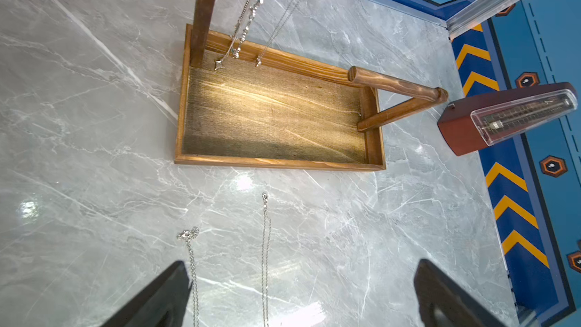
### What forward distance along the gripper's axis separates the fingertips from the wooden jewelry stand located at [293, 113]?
That'd be 269 mm.

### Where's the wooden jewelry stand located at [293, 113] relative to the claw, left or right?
From what I can see, left.

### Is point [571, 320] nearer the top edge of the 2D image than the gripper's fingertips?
No.

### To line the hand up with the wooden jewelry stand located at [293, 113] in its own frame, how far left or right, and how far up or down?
Move the gripper 15 mm to the left and 36 mm down.

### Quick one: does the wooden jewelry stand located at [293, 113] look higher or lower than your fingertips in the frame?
In the frame, the wooden jewelry stand located at [293, 113] appears higher than the fingertips.

